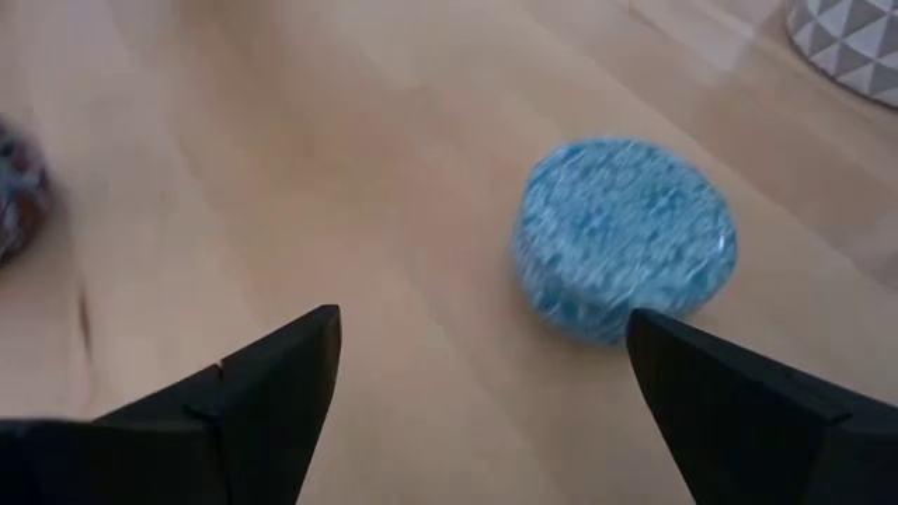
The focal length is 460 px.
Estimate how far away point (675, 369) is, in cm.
8.8
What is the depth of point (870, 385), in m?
0.14
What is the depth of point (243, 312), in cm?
15.1
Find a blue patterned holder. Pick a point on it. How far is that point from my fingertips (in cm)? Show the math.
Where the fingertips would meet: pixel (491, 330), depth ~ 10.9 cm
Blue patterned holder: pixel (625, 239), depth ~ 12.4 cm
Forward = object depth - fingertip depth = 12.4 - 10.9 = 1.5 cm
Right of the fingertips ~ 3.8 cm
Down from the fingertips ~ -2.2 cm
Straight-line distance = sqrt(forward**2 + right**2 + down**2) = sqrt(1.5**2 + 3.8**2 + (-2.2)**2) = 4.6 cm
